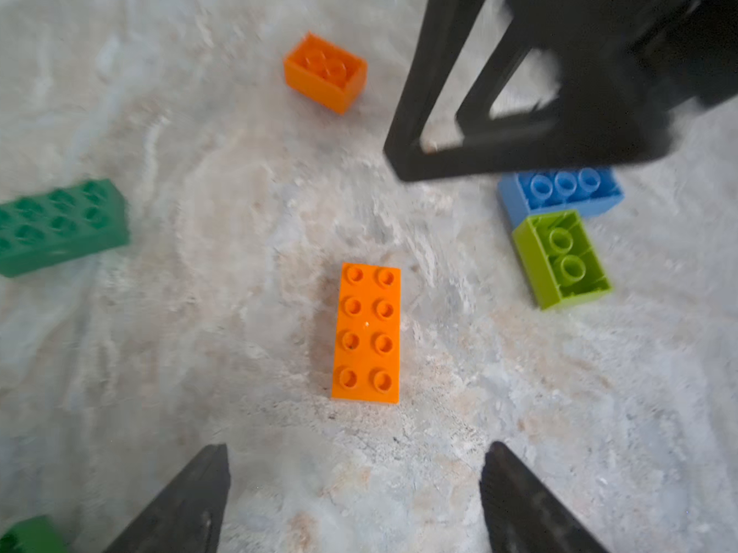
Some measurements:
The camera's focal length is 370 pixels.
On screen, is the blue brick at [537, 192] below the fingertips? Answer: No
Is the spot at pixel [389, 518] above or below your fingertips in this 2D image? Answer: Below
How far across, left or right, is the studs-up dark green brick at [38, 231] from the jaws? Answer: Left by 16.1 centimetres
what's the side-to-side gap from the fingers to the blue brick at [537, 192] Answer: Right by 11.1 centimetres
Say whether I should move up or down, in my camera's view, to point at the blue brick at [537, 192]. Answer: Up
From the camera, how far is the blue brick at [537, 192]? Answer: 22.5 centimetres
